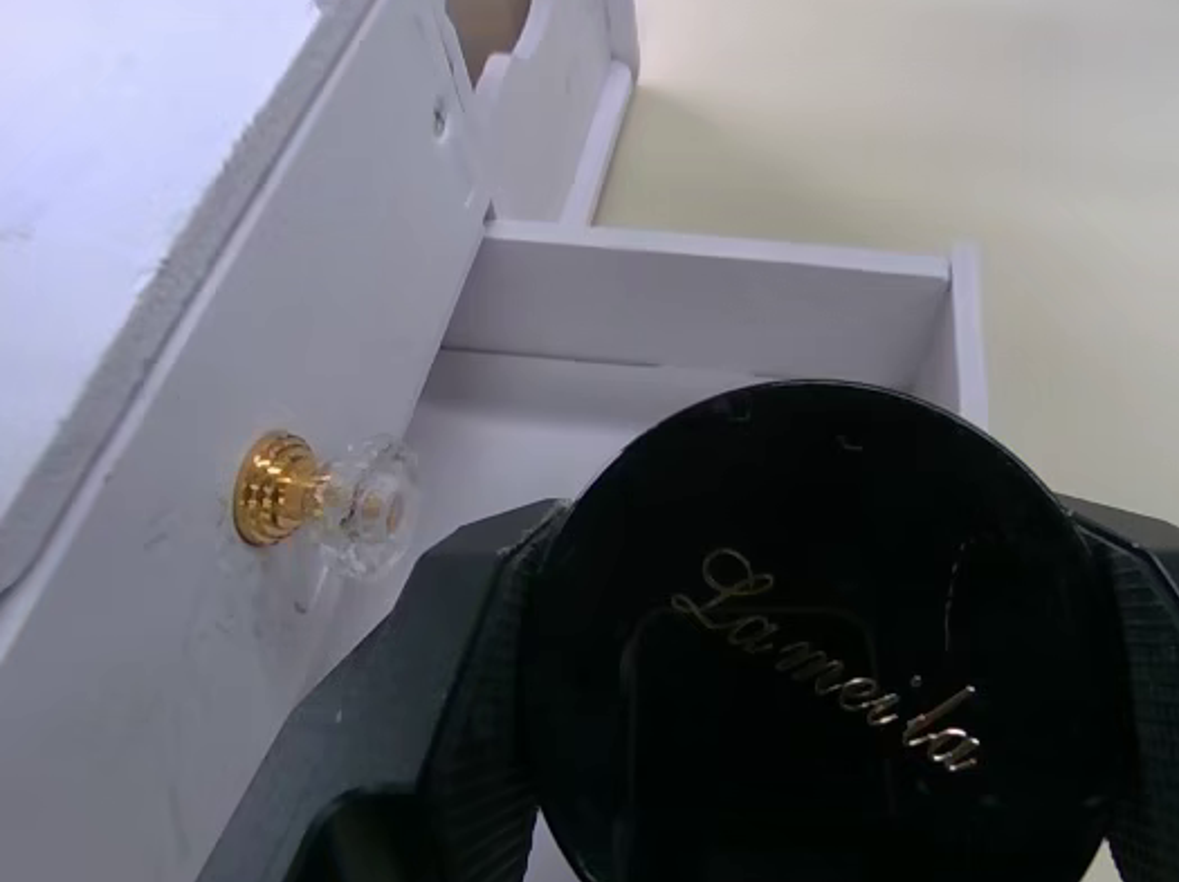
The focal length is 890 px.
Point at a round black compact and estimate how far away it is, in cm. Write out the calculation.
Location: (820, 660)
Endpoints: (522, 677), (1121, 677)
Size in pixels = 1121 - 522 = 599 px
True size ≈ 5.0 cm
Distance from the camera = focal length * true size / size in pixels = 890 * 5.0 / 599 = 7.4 cm
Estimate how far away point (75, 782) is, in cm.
8.2
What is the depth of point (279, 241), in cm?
10.3
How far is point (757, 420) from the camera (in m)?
0.077
